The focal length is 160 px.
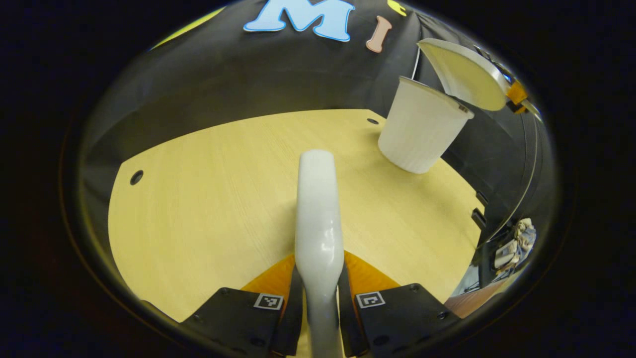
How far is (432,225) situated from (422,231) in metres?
0.052

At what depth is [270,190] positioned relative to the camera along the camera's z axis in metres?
0.299

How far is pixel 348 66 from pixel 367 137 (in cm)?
38.9

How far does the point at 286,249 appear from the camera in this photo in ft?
0.731

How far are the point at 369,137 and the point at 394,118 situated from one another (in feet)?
0.608

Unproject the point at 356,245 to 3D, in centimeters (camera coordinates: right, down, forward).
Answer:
(6.6, 12.5, 24.9)

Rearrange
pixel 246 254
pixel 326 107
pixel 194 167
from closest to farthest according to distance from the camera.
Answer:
1. pixel 246 254
2. pixel 194 167
3. pixel 326 107

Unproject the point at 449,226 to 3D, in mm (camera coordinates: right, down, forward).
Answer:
(369, 142, 318)

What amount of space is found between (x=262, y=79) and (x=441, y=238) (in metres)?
0.733

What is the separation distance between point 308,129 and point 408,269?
526 mm

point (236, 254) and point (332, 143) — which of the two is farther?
point (332, 143)

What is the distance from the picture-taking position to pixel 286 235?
0.785 feet

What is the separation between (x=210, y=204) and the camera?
0.801 ft

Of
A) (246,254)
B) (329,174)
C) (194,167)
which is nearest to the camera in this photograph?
(329,174)

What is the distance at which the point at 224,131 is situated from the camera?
0.417 m

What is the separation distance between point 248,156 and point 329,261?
339 millimetres

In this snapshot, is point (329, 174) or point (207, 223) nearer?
point (329, 174)

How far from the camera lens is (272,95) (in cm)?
47.2

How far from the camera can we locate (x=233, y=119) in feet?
1.501

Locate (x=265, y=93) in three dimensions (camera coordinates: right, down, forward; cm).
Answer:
(-18.1, -34.6, 44.9)

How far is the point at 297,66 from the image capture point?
1.358ft

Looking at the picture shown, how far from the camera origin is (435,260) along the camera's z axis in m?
0.239

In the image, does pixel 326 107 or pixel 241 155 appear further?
pixel 326 107
